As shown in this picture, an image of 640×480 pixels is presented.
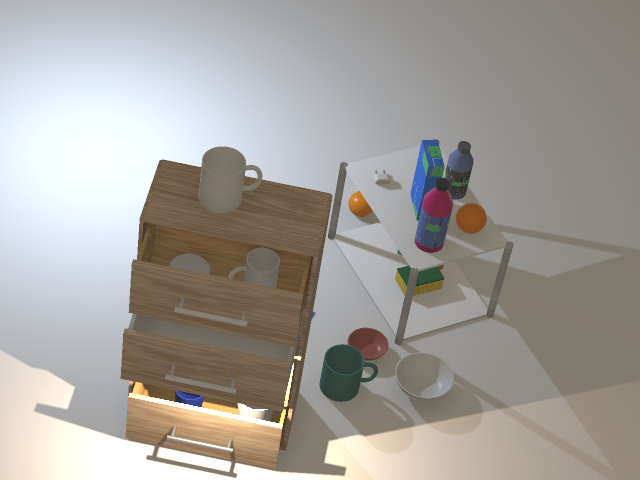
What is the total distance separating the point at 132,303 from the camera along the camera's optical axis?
3573 millimetres

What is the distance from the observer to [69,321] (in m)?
4.191

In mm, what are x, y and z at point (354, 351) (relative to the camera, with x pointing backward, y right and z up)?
(-4118, 79, -254)

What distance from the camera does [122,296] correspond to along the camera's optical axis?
4.264 metres

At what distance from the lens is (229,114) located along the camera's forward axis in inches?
186.95

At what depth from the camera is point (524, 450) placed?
160.79 inches

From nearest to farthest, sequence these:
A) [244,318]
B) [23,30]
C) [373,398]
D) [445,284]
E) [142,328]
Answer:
[244,318] < [142,328] < [373,398] < [445,284] < [23,30]

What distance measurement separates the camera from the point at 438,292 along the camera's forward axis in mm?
4382

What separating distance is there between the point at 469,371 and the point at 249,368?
808 mm

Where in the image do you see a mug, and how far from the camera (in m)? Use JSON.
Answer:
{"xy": [260, 267], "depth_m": 3.675}

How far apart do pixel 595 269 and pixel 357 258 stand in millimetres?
601

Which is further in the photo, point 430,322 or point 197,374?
point 430,322

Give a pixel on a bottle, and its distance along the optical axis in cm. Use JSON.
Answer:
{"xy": [459, 170], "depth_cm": 419.7}

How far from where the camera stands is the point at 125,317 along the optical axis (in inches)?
166.13

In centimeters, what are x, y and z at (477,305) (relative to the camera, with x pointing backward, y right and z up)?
(-436.7, 38.0, -15.8)

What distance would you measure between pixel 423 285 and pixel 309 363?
14.28 inches

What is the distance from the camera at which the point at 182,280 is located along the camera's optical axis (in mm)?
3502

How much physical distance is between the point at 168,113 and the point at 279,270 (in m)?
1.145

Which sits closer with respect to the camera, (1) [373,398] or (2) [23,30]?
(1) [373,398]
